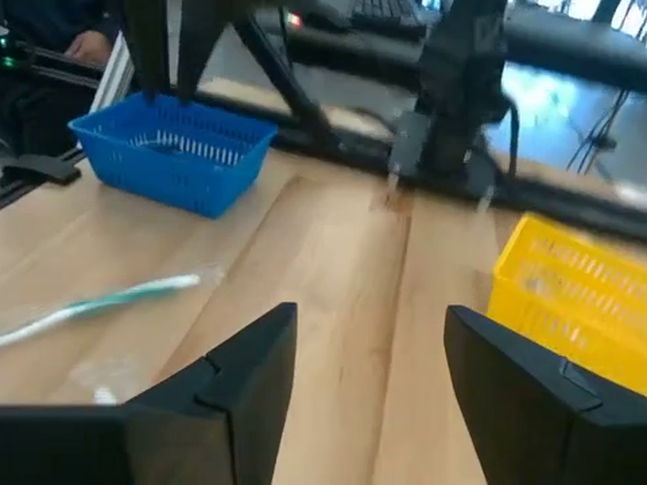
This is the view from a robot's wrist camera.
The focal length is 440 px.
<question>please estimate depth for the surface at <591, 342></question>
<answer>29.3 centimetres.</answer>
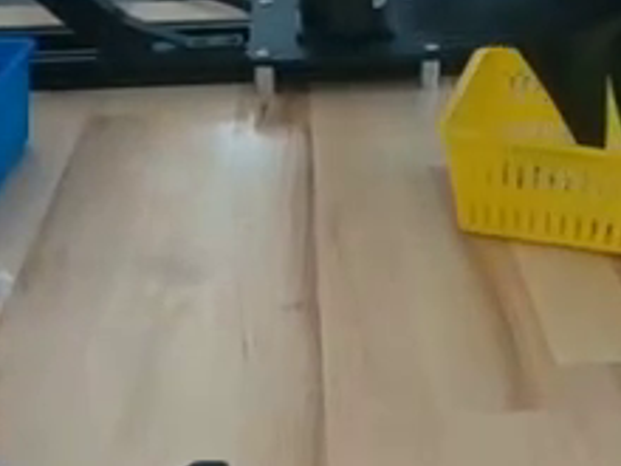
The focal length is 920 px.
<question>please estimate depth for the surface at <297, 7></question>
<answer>62.8 centimetres.</answer>
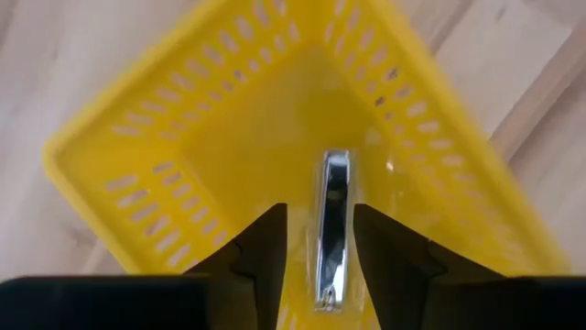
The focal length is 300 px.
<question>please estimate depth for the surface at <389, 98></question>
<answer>12.2 centimetres.</answer>
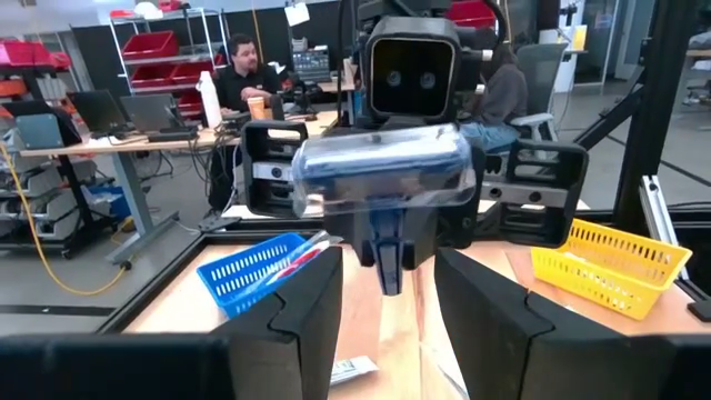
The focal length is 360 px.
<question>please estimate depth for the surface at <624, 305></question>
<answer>41.6 centimetres.</answer>
